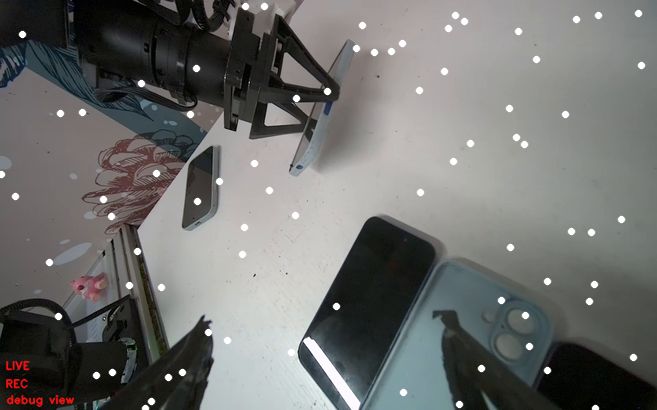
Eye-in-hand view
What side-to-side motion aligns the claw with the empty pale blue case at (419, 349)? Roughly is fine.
Right: 0.07 meters
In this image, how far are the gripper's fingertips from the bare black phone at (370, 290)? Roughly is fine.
0.12 meters
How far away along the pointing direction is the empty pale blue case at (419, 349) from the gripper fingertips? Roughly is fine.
0.05 meters
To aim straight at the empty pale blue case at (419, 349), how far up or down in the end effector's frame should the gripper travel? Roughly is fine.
Down: 0.09 meters
